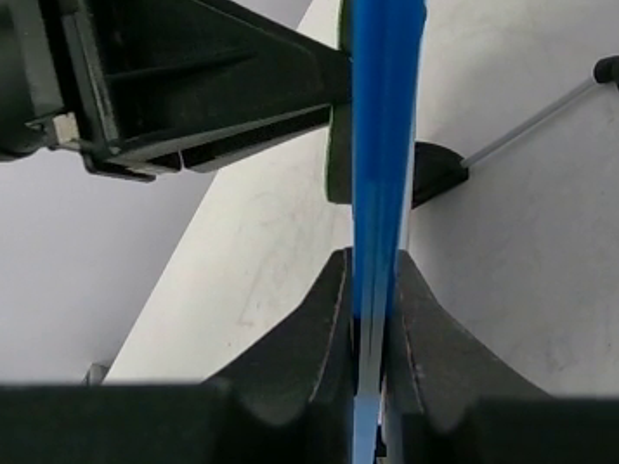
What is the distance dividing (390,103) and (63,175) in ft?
2.41

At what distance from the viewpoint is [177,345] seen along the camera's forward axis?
641 mm

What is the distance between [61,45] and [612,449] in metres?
0.23

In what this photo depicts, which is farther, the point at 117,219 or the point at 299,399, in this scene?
the point at 117,219

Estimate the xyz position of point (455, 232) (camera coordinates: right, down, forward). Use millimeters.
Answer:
(77, 0, 351)

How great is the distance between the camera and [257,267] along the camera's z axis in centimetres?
55.8

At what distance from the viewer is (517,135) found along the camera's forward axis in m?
0.34

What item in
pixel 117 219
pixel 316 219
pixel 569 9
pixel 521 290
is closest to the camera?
pixel 521 290

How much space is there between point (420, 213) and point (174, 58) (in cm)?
20.0

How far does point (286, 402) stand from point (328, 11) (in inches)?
24.63

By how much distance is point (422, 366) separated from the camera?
0.08 m

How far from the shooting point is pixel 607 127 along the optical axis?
285mm

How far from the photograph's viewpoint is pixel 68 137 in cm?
22.1

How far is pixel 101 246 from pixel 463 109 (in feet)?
1.74

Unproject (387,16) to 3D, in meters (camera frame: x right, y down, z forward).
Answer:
(0.008, -0.022, 0.067)

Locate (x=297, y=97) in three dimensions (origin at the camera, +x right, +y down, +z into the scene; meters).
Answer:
(-0.004, -0.045, 0.226)

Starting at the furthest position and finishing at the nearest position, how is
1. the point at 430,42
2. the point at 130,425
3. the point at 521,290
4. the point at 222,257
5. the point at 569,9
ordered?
1. the point at 222,257
2. the point at 430,42
3. the point at 569,9
4. the point at 521,290
5. the point at 130,425

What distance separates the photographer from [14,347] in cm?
81.3

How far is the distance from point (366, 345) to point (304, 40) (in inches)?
5.75

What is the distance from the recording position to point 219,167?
28.5 cm

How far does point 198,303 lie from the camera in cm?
63.7

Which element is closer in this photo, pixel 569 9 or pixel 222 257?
pixel 569 9

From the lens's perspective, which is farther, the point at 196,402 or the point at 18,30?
the point at 18,30
